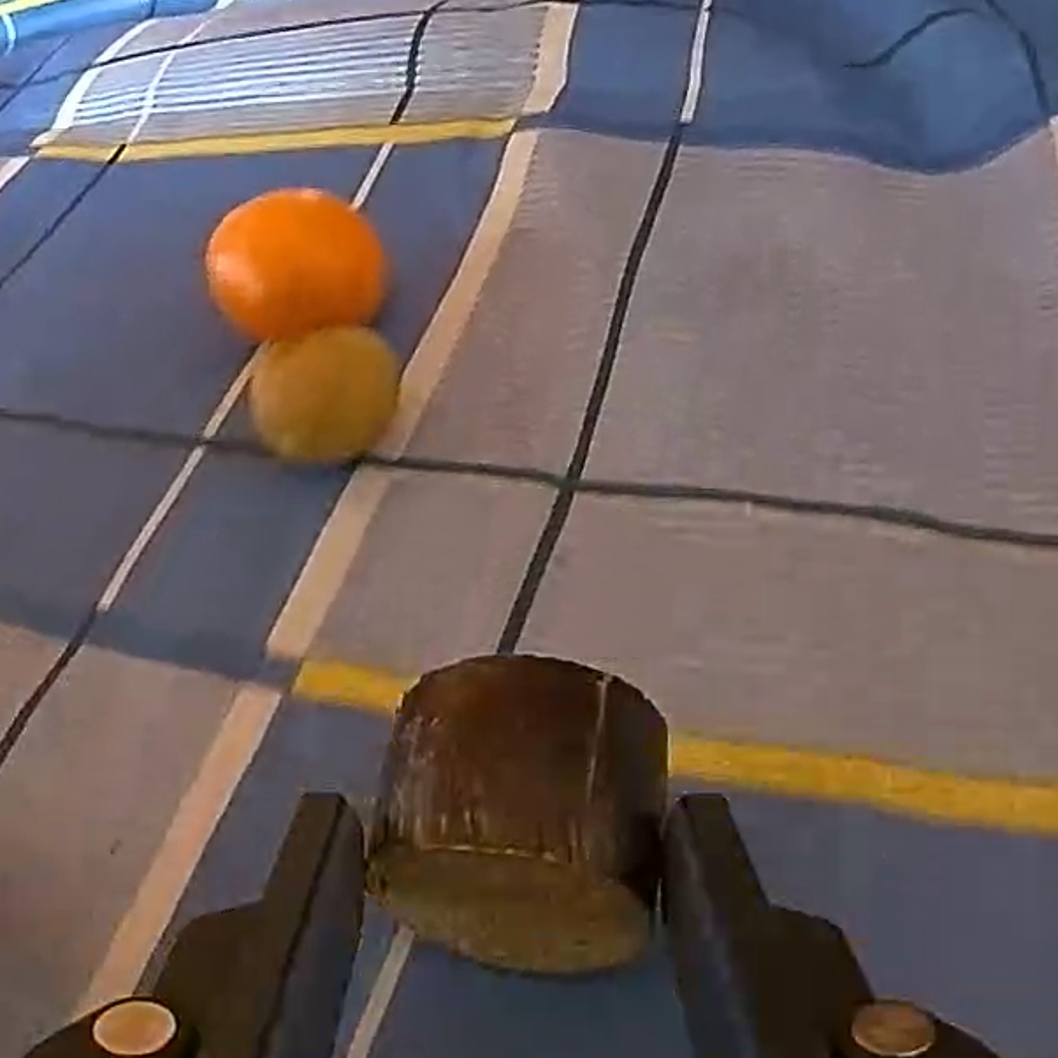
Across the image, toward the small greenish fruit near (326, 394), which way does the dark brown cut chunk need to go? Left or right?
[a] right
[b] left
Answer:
[b]
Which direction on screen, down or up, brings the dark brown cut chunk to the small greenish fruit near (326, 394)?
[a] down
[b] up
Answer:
[b]
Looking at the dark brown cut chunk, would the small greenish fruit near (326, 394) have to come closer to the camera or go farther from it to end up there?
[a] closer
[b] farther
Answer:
[a]
